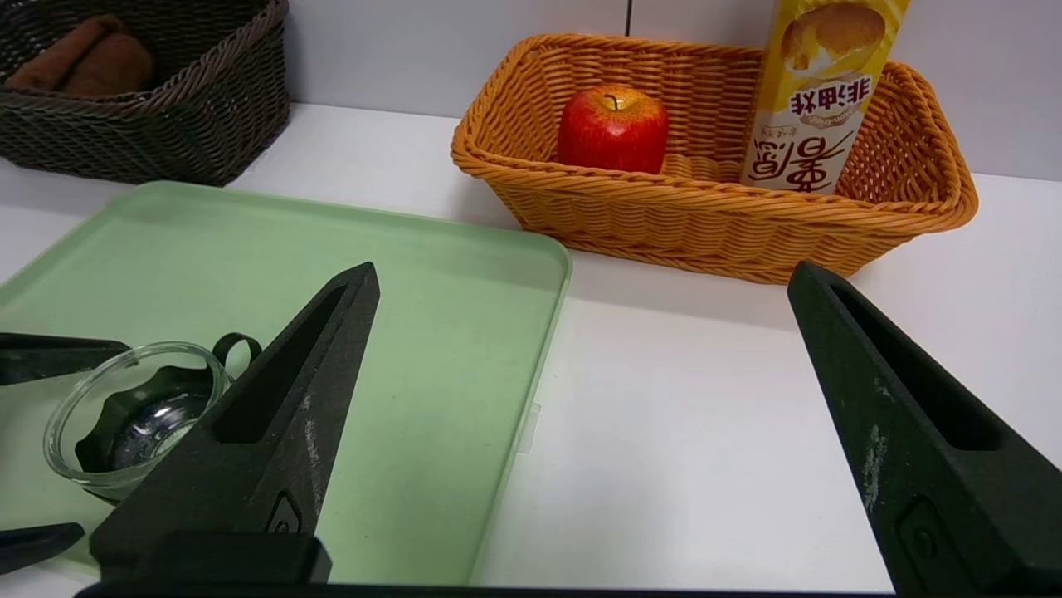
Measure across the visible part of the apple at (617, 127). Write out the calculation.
Real size ~ 7.4 cm
Edges: (561, 122), (667, 132)
Size in pixels = sqrt((667 - 561)**2 + (132 - 122)**2) = 106 px
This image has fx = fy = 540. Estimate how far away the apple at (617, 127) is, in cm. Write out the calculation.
Distance = focal length * real size / size in pixels = 540 * 7.4 / 106 = 37.7 cm
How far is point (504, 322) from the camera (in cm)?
35.7
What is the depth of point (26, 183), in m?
0.48
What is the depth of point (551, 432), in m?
0.30
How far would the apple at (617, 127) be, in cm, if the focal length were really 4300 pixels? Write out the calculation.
Distance = focal length * real size / size in pixels = 4300 * 7.4 / 106 = 300.2 cm
